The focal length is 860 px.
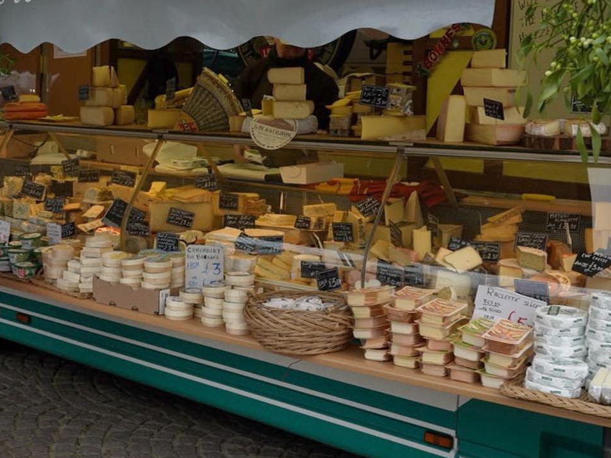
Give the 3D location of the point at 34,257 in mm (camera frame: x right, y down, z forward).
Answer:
(-1697, 180, 5281)

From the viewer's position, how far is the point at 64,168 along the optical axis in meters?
6.02

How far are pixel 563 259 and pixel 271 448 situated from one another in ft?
6.59

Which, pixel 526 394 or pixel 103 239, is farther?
pixel 103 239

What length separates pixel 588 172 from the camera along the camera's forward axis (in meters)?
4.05

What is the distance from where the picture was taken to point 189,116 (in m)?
5.50

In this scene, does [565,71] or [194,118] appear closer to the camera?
[565,71]

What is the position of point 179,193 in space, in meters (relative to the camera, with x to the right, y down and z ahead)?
(-0.79, -0.22, 5.34)

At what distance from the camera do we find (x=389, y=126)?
4.71 meters

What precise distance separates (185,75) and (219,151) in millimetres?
5075

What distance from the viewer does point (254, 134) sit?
4.64m

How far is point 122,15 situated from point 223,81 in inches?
57.6

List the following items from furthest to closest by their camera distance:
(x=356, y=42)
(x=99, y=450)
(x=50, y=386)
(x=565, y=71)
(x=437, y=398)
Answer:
(x=356, y=42) > (x=50, y=386) > (x=99, y=450) > (x=437, y=398) > (x=565, y=71)

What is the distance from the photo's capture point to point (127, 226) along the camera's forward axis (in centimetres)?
532

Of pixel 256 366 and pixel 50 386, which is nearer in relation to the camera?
pixel 256 366

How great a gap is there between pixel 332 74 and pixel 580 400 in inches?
179

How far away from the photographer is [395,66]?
8363mm

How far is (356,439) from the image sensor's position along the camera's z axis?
4256 mm

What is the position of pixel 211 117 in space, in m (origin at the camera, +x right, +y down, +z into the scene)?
(-0.60, -0.71, 5.43)

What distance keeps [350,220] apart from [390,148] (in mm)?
510

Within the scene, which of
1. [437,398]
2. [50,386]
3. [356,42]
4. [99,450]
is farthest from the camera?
[356,42]

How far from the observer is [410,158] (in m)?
4.52

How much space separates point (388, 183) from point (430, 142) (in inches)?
12.4
